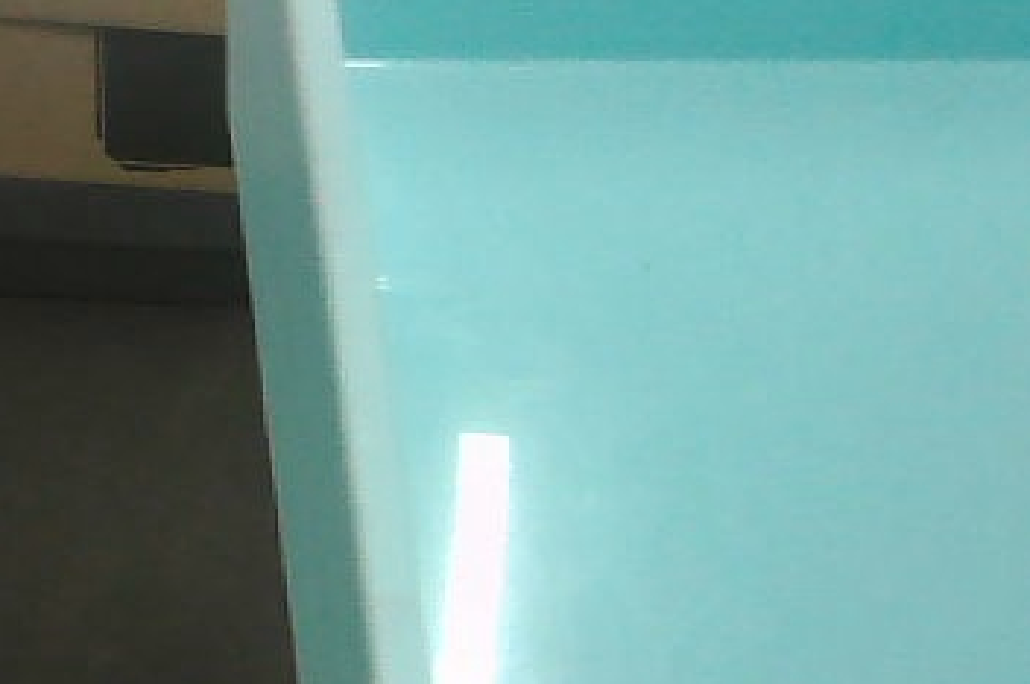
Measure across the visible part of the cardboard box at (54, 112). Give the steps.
Actual span ≈ 7.7 cm
Edge pixels: (50, 176), (61, 28)
Span in pixels = sqrt((61 - 50)^2 + (176 - 28)^2) = 148 px
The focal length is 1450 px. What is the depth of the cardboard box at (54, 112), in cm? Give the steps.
Distance from the camera = focal length * actual span / span in pixels = 1450 * 7.7 / 148 = 75.4 cm
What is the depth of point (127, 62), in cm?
76.5
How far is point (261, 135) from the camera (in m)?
0.172
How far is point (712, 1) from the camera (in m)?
0.247
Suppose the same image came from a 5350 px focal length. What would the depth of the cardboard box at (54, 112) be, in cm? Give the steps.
Distance from the camera = focal length * actual span / span in pixels = 5350 * 7.7 / 148 = 278.3 cm
